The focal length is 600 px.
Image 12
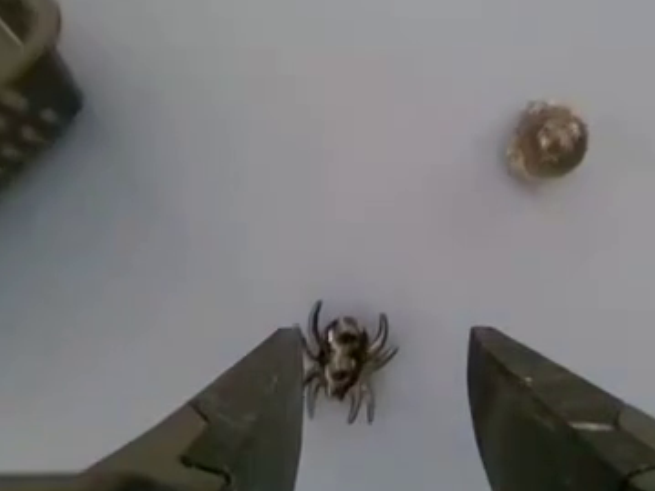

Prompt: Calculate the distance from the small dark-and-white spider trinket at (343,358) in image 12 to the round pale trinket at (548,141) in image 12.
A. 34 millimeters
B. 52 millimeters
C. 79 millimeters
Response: C.

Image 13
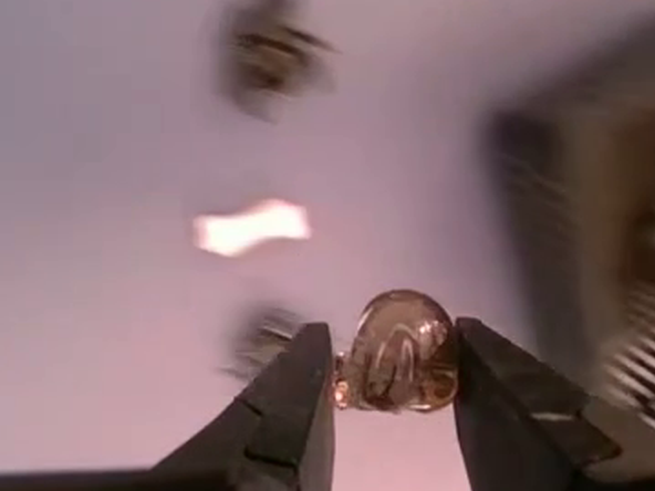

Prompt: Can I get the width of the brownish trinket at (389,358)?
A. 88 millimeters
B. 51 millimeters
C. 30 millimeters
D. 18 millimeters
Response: D.

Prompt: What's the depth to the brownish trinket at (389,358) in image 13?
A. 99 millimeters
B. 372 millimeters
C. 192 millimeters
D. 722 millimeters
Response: A.

